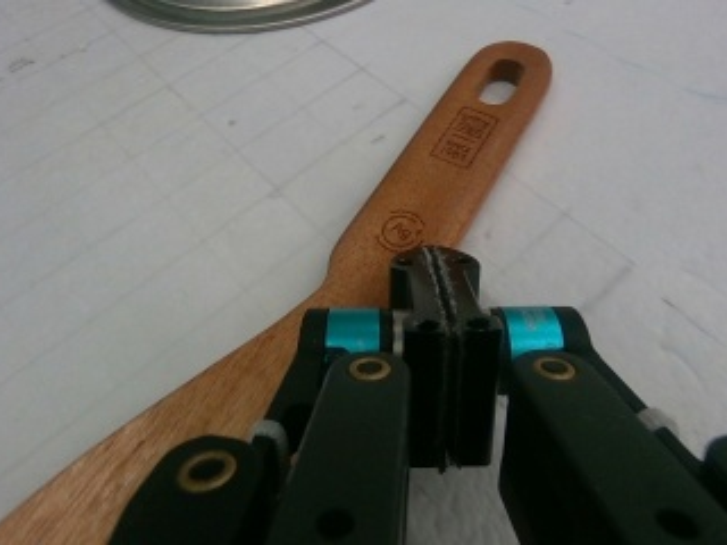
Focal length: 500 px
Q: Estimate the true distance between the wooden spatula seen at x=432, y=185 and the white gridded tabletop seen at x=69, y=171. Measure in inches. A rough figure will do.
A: 4 in
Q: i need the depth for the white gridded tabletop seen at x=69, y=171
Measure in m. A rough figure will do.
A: 0.14 m
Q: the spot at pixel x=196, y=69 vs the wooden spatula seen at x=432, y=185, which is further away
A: the spot at pixel x=196, y=69
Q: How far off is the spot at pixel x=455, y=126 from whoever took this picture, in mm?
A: 132 mm
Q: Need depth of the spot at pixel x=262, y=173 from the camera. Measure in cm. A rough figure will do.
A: 14 cm
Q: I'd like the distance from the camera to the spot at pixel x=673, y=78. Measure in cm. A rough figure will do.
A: 14 cm
